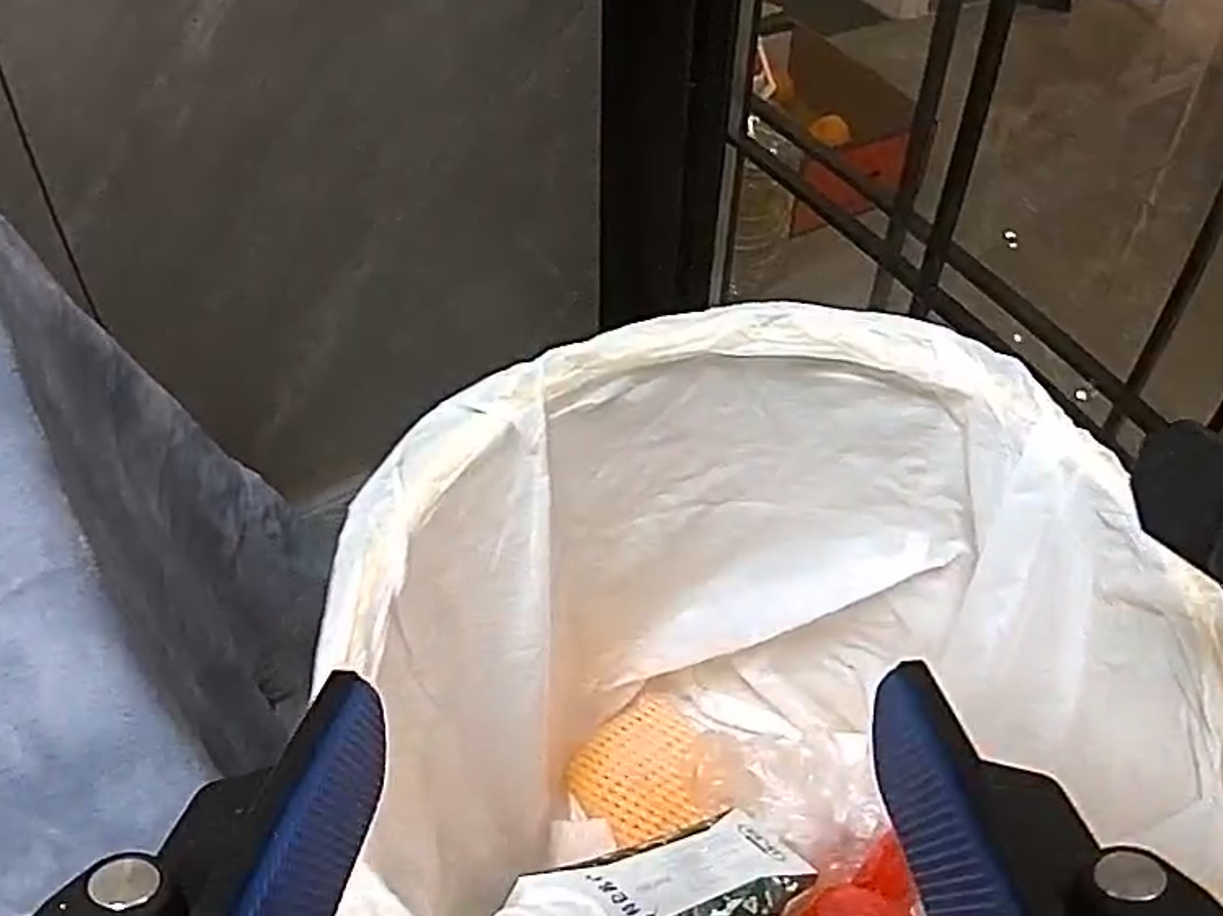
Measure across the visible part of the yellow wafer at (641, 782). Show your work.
Actual span ≈ 6.6 cm
Endpoints: (588, 820), (708, 735)
Span in pixels = √((708 - 588)² + (820 - 735)²) = 147 px
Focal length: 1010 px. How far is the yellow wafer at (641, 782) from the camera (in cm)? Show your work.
Depth = focal length · actual span / span in pixels = 1010 · 6.6 / 147 = 45.3 cm
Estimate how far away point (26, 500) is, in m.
0.252
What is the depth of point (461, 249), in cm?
96.7
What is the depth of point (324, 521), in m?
1.083
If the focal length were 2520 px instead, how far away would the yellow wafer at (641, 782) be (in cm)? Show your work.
Depth = focal length · actual span / span in pixels = 2520 · 6.6 / 147 = 113.1 cm
